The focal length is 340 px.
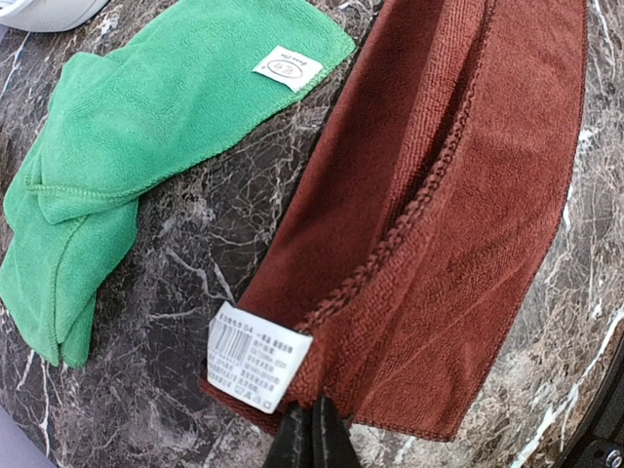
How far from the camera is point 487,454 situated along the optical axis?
0.150 m

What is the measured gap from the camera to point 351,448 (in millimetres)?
64

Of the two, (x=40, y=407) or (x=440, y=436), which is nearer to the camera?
(x=440, y=436)

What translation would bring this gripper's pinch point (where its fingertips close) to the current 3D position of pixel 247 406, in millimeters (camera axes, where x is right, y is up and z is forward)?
(-21, -2, 6)

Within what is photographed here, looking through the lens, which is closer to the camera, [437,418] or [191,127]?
[437,418]

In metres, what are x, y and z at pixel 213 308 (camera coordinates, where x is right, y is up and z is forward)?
(-0.052, -0.042, 0.184)

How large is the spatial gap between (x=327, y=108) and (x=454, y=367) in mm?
159

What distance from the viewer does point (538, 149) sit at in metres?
0.156

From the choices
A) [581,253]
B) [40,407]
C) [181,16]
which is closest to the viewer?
[581,253]

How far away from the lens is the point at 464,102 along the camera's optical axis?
0.439 ft

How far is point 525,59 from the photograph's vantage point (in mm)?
159

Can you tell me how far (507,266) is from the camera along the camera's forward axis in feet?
0.501

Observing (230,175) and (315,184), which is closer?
(315,184)

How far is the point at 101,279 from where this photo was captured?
178mm

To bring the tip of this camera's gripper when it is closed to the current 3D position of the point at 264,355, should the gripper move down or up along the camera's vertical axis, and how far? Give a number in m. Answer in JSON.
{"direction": "up", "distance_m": 0.021}

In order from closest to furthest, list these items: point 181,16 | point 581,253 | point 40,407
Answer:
1. point 581,253
2. point 181,16
3. point 40,407

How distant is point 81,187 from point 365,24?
7.90 inches

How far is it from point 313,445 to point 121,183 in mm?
169

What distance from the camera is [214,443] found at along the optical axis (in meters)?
0.179

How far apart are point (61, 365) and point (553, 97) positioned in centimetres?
39.9

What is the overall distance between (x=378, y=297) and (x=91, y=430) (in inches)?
9.86

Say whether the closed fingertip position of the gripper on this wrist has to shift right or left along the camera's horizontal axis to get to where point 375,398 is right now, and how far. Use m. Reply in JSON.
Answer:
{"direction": "right", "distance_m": 0.035}

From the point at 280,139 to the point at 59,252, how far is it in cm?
15.0

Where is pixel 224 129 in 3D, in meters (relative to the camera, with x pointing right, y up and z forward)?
(-0.046, 0.062, 0.186)

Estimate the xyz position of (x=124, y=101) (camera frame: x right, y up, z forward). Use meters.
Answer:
(-0.106, 0.079, 0.168)

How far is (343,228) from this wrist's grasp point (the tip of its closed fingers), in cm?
8.0

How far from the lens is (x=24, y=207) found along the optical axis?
17.8 centimetres
